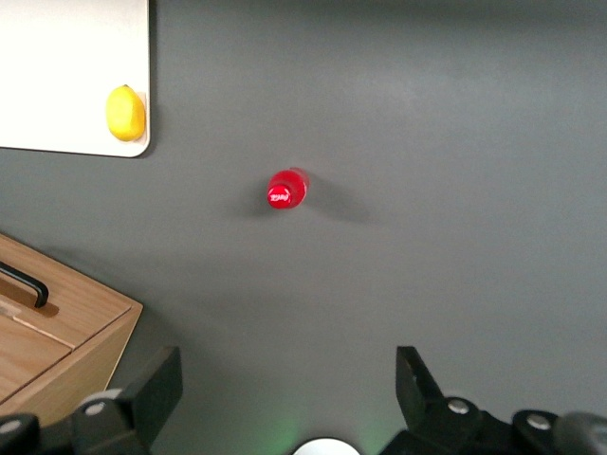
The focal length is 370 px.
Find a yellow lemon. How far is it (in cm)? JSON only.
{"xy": [125, 109], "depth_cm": 54.3}
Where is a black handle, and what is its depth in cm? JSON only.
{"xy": [39, 286], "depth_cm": 51.2}
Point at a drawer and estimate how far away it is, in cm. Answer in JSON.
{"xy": [28, 353], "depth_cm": 44.7}
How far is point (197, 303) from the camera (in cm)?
65.1
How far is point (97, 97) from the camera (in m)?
0.583
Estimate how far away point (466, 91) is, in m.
0.564
